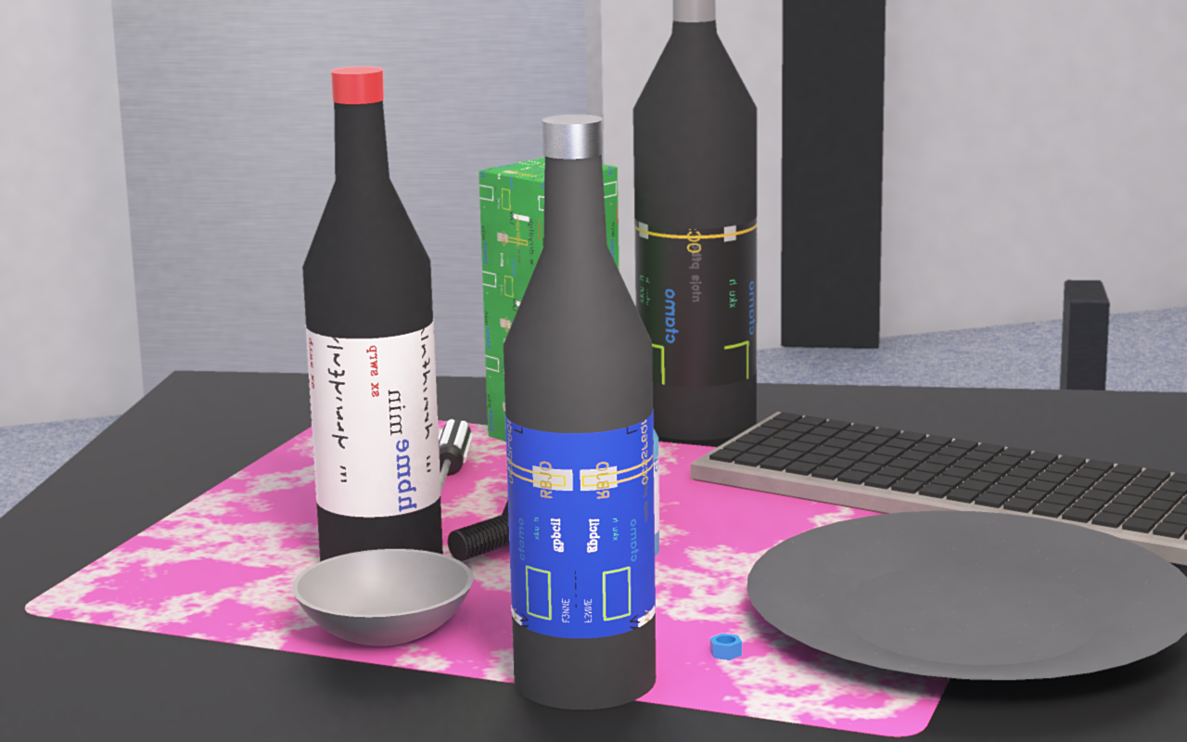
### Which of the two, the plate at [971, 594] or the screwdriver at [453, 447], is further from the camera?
Checking the plate at [971, 594] against the screwdriver at [453, 447], the farther from the camera turns out to be the screwdriver.

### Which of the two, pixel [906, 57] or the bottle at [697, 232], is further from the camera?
Checking pixel [906, 57] against the bottle at [697, 232], the farther from the camera turns out to be pixel [906, 57].

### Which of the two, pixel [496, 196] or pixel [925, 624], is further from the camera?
Checking pixel [496, 196] against pixel [925, 624], the farther from the camera turns out to be pixel [496, 196].

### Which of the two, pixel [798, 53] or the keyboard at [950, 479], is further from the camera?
Checking pixel [798, 53] against the keyboard at [950, 479], the farther from the camera turns out to be pixel [798, 53].

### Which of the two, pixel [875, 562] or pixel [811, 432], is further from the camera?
Checking pixel [875, 562] against pixel [811, 432], the farther from the camera turns out to be pixel [811, 432].

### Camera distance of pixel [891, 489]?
Pixel [891, 489] sits 1.37m from the camera.

